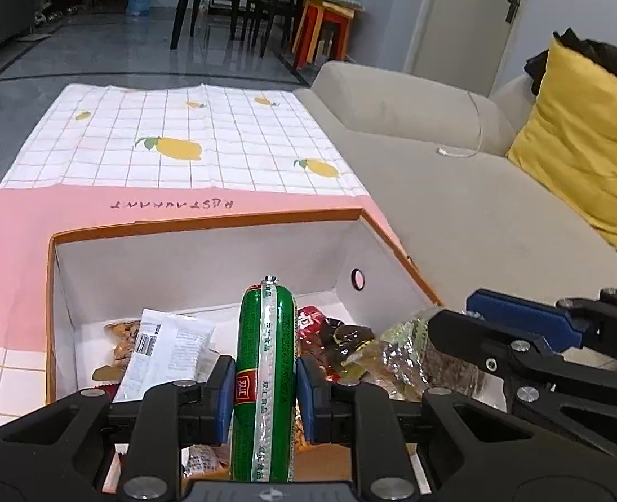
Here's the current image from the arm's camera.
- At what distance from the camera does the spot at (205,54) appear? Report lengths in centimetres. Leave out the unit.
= 283.5
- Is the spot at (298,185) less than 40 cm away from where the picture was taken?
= no
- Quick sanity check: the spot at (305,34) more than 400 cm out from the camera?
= no
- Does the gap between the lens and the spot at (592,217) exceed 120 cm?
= no
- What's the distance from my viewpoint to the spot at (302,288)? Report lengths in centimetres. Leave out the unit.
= 45.5
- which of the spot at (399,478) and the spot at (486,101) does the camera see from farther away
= spot at (486,101)
